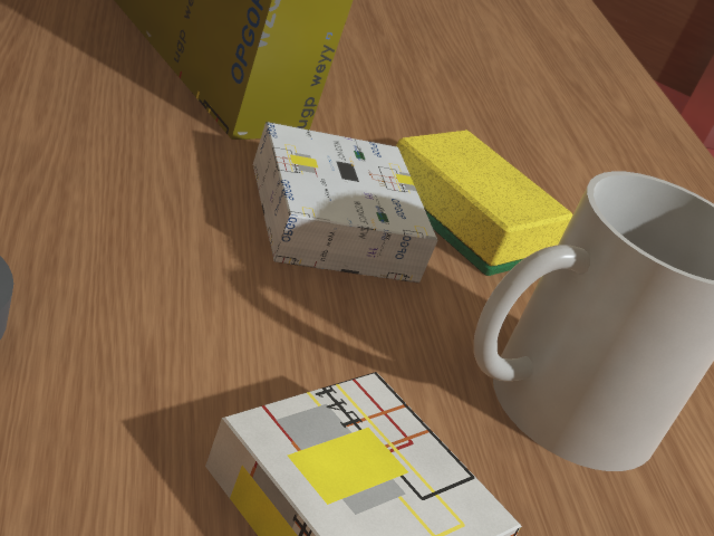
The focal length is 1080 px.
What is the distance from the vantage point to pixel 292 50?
1.983 ft

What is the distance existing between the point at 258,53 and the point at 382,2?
0.321m

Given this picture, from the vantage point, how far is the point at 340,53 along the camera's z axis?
776 millimetres

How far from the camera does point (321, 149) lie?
585mm

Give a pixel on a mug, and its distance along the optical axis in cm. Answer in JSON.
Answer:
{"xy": [608, 323], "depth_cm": 44.8}

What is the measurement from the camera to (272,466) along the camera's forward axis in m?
0.384

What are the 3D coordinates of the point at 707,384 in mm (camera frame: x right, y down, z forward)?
(185, 61, 572)

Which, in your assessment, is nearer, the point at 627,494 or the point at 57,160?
the point at 627,494

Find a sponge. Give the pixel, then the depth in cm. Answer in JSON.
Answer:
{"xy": [481, 200], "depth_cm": 58.8}

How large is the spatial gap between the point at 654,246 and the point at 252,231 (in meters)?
0.198

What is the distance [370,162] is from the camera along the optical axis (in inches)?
23.25

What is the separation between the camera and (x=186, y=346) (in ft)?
1.521

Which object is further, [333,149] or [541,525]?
[333,149]

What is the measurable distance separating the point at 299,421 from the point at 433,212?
0.230 m

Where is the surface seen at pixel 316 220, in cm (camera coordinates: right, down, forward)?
(-2.0, -2.3, 52.5)

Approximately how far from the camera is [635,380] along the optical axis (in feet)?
1.495

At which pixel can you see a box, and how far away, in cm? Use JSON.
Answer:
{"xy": [341, 204], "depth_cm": 54.4}

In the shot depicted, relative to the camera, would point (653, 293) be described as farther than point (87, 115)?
No

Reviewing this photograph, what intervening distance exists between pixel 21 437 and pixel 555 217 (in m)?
0.323

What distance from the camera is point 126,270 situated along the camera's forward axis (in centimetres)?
49.3
